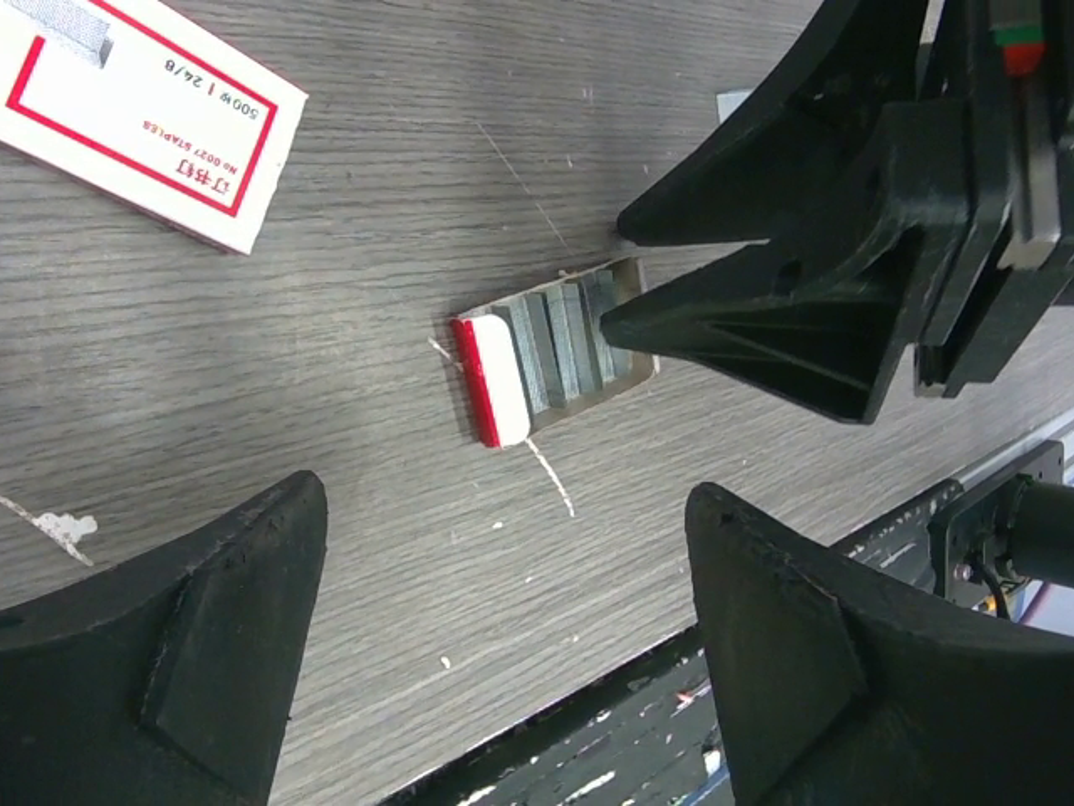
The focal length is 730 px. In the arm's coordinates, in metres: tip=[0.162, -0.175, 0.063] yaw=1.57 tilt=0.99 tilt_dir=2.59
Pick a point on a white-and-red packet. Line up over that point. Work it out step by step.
White-and-red packet: at (96, 83)
Going straight down, the gripper lands at: (373, 463)
Gap right in the image ~ -0.064 m
Gap up in the image ~ 0.080 m
Image right, in the arm's axes = (cos(yaw), sin(yaw)) = (cos(1.57), sin(1.57)) = (0.001, 1.000)
Image up, in the arm's axes = (-sin(yaw), cos(yaw)) = (-1.000, 0.001)
Move = gap right * image right + gap up * image up = -0.064 * (0.001, 1.000) + 0.080 * (-1.000, 0.001) = (-0.080, -0.064) m
Goal = tip + move = (0.162, -0.175) + (-0.080, -0.064) = (0.082, -0.239) m
Distance to move = sqrt((-0.080)**2 + (-0.064)**2) = 0.102 m
Lined up before the move (within 0.02 m)? 0.102 >= 0.02, so no
